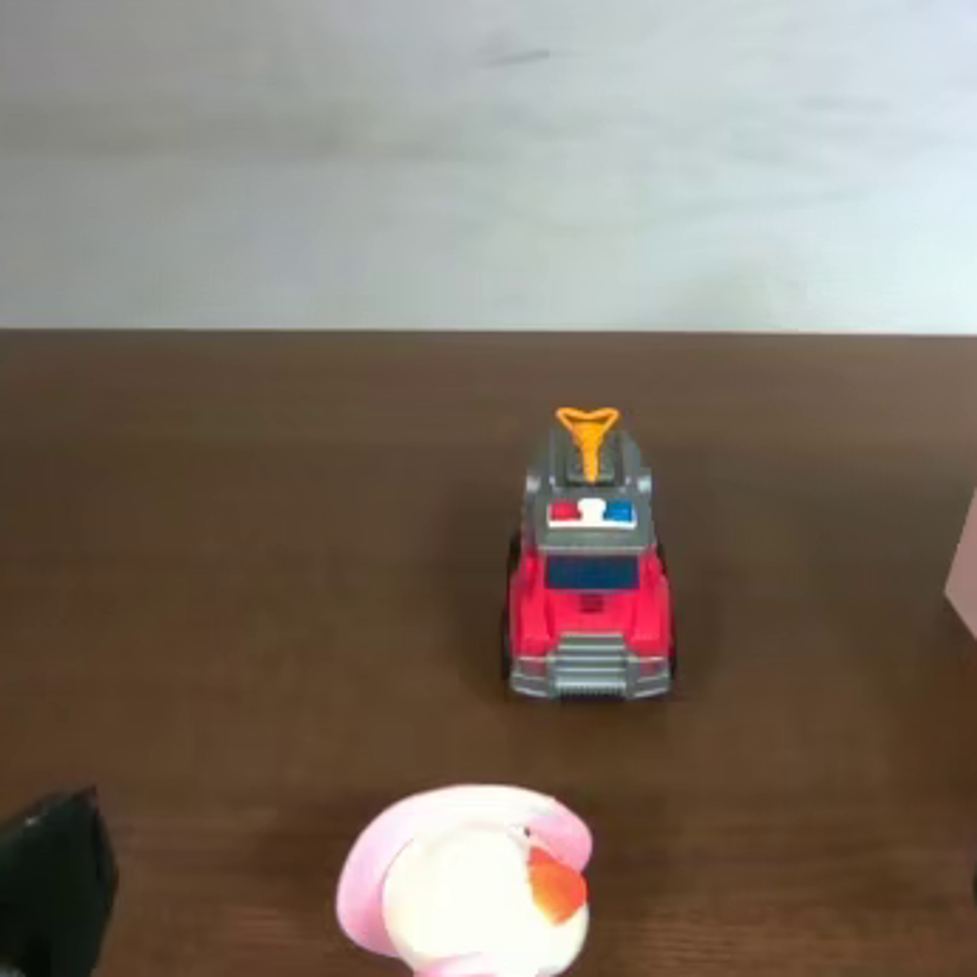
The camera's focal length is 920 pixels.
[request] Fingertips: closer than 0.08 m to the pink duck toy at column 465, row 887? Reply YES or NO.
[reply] NO
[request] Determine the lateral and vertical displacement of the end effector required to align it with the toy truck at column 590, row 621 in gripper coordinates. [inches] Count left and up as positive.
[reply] -0.5, -4.1
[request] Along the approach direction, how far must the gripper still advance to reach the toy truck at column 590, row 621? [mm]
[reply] 204
